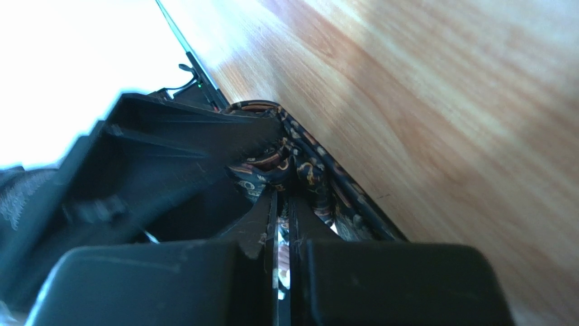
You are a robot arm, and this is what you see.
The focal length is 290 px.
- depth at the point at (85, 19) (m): 0.670
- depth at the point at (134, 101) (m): 0.146
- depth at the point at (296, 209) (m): 0.110
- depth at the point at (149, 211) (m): 0.120
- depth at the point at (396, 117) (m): 0.063
